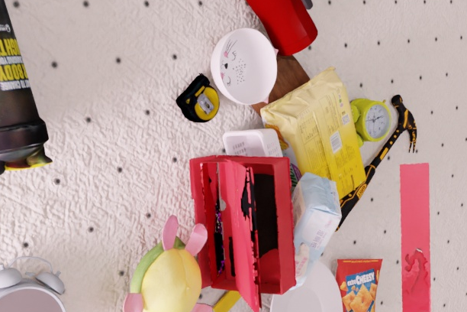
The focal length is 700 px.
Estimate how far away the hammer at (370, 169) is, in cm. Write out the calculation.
Edge pixels: (402, 99), (338, 227)
True size across the view ~ 27.5 cm
Size in pixels = sqrt((402 - 338)**2 + (227 - 99)**2) = 143 px
Distance = focal length * true size / size in pixels = 700 * 27.5 / 143 = 134.6 cm
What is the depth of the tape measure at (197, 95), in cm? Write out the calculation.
Edge pixels: (185, 117), (214, 87)
True size across the view ~ 6.2 cm
Size in pixels = sqrt((214 - 185)**2 + (117 - 87)**2) = 42 px
Distance = focal length * true size / size in pixels = 700 * 6.2 / 42 = 103.3 cm
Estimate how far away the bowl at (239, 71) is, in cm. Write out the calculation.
Edge pixels: (243, 27), (243, 105)
True size across the view ~ 11.9 cm
Size in pixels = 105 - 27 = 78 px
Distance = focal length * true size / size in pixels = 700 * 11.9 / 78 = 106.8 cm
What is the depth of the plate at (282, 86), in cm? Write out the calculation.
Edge pixels: (251, 107), (305, 70)
True size across the view ~ 10.9 cm
Size in pixels = sqrt((305 - 251)**2 + (107 - 70)**2) = 65 px
Distance = focal length * true size / size in pixels = 700 * 10.9 / 65 = 117.4 cm
